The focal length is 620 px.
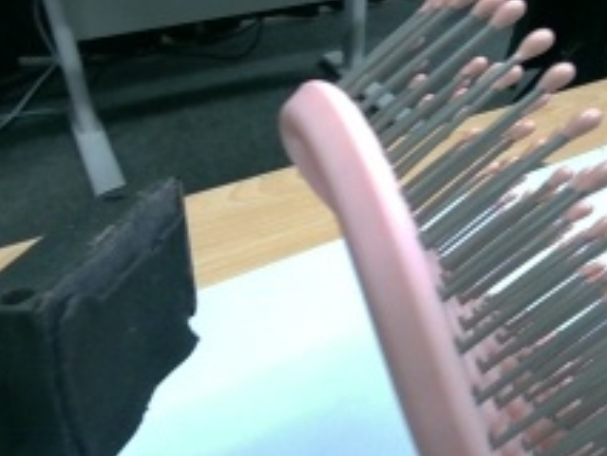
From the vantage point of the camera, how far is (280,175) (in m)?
0.417

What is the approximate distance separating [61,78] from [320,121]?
1.990m

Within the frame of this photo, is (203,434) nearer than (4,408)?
No

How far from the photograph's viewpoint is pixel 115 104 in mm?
1798

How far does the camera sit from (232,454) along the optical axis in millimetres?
244

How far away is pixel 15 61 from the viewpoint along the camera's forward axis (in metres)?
1.855

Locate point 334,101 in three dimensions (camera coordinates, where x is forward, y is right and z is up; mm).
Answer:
(72, 4, 15)

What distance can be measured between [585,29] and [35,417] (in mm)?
1496

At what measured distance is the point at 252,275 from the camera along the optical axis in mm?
319

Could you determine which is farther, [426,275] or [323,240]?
[323,240]

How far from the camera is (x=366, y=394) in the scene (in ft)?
0.860

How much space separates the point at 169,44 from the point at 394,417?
6.372ft

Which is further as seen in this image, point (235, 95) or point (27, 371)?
point (235, 95)

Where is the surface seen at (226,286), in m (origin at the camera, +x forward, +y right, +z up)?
(0.314, -0.036, -0.029)

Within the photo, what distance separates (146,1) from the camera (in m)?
1.552

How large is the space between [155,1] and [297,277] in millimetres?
1408

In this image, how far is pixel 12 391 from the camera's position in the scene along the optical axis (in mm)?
73

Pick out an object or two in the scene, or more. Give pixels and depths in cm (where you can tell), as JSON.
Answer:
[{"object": "white table", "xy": [272, 437], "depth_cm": 24.9}, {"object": "pink hairbrush", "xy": [471, 366]}]
